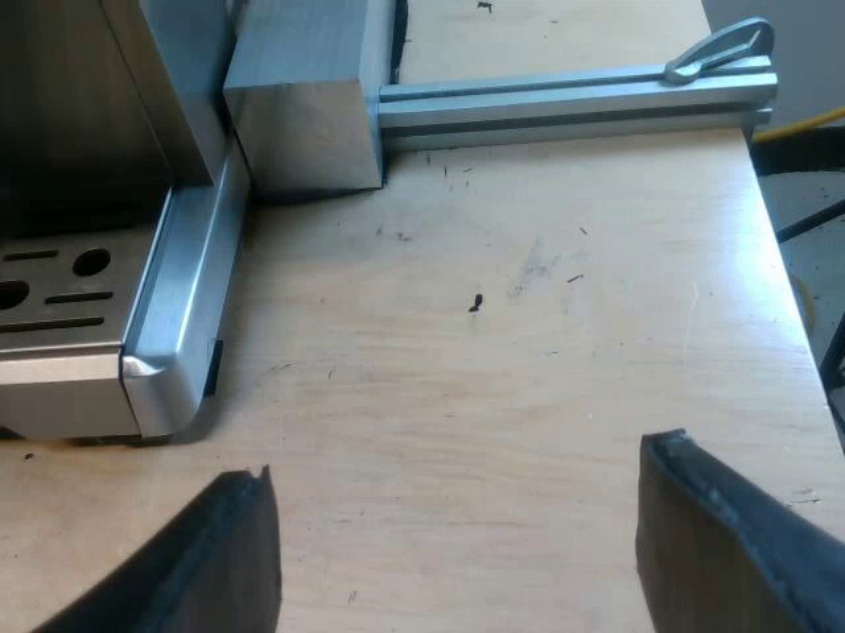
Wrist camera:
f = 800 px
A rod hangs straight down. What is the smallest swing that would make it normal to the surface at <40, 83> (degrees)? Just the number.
89
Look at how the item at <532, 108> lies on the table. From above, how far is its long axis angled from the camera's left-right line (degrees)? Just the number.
2
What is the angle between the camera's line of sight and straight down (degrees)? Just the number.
40
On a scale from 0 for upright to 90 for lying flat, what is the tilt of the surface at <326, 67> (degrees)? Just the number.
88
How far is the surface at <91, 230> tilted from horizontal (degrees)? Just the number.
1
